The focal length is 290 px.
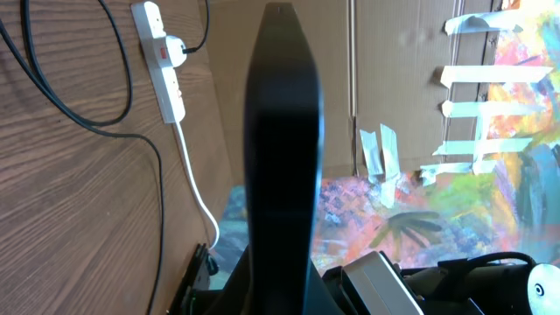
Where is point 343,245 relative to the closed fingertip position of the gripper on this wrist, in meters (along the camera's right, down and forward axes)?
(0.257, 0.324, 1.066)

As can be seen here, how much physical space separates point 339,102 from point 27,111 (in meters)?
0.799

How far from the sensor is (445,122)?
3.090 ft

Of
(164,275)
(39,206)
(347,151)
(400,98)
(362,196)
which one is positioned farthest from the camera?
(362,196)

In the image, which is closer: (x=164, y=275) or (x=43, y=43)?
(x=43, y=43)

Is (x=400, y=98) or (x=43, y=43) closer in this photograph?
(x=43, y=43)

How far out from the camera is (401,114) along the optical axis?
3.061ft

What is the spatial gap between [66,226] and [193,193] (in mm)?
355

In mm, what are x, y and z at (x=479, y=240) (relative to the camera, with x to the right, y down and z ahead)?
(796, 328, 1125)

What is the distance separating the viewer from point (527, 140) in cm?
96.2

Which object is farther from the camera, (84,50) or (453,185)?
(453,185)

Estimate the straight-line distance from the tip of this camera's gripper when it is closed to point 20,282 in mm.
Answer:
277

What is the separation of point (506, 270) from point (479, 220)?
1.104 m

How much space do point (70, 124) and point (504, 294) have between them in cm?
41.6

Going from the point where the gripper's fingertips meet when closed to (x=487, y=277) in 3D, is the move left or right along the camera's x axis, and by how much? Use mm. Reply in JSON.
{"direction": "right", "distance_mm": 143}

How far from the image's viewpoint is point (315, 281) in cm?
7.7

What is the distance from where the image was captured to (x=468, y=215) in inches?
42.60

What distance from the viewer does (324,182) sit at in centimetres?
104.2

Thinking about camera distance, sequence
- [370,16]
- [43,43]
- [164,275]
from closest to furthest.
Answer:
1. [43,43]
2. [164,275]
3. [370,16]

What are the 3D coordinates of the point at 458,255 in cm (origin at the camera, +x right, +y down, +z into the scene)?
(73.3, 39.9, 115.9)

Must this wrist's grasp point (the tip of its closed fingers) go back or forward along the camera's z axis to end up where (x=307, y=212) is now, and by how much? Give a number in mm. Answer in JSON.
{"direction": "back", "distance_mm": 42}

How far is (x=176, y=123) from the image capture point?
566mm

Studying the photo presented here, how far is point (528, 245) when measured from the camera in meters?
1.130

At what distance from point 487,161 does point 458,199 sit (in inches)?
6.57

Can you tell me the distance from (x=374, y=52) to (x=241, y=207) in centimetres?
70.2

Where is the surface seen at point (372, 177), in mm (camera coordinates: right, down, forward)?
(330, 69, 1026)

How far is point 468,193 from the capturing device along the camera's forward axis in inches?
41.11
